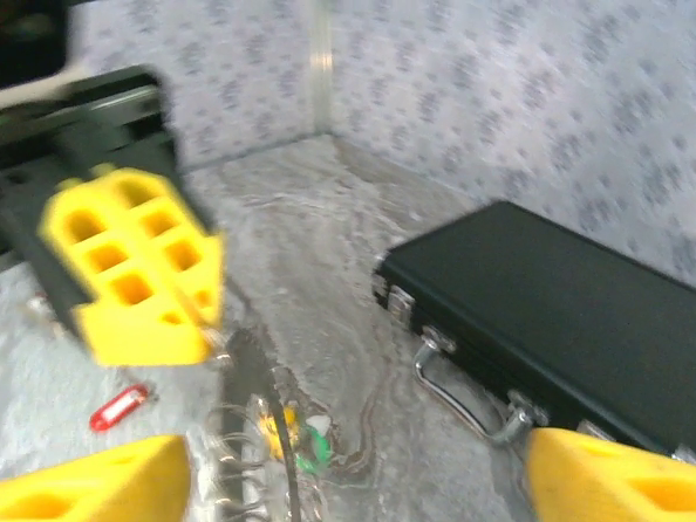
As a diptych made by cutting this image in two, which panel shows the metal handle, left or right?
Right
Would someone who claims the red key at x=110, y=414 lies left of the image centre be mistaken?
No
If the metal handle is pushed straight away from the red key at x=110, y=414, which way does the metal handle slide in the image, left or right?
Right
